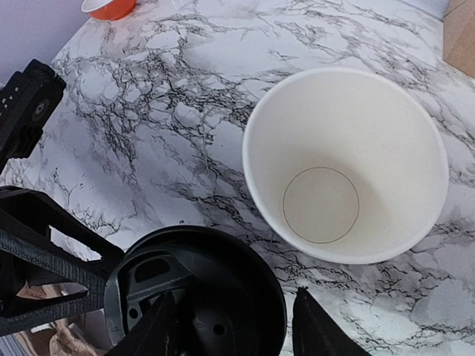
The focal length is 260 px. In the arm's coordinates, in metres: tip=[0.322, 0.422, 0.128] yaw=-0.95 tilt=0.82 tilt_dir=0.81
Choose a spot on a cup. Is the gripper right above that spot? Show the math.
Cup: pixel (345, 157)
Where the gripper would land: (234, 305)
Offset right in the image ≈ 0.068 m
Offset up in the image ≈ 0.085 m
Image right, in the arm's axes = (cos(yaw), sin(yaw)) = (cos(-0.95), sin(-0.95)) = (0.582, -0.813)
Image up, in the arm's axes = (-sin(yaw), cos(yaw)) = (0.813, 0.582)
Move = offset right × image right + offset up × image up = 0.068 × (0.582, -0.813) + 0.085 × (0.813, 0.582) = (0.109, -0.006) m
Goal = tip + move = (0.322, 0.422) + (0.109, -0.006) = (0.431, 0.416) m
Distance to move = √(0.109² + (-0.006)²) = 0.109 m
Lined up (within 0.02 m)? 0.109 ≥ 0.02, so no
